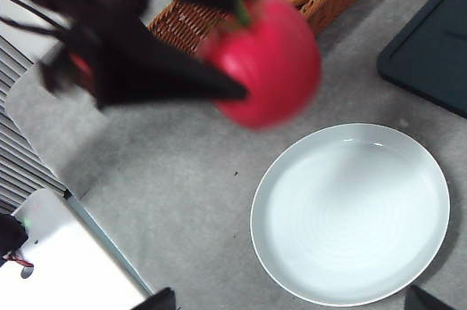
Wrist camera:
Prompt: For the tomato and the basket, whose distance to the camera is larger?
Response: the basket

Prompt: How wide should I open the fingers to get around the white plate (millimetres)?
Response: about 184 millimeters

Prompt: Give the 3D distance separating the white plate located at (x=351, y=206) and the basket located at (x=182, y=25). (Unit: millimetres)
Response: about 352 millimeters

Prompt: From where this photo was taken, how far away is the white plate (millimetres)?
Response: about 387 millimeters

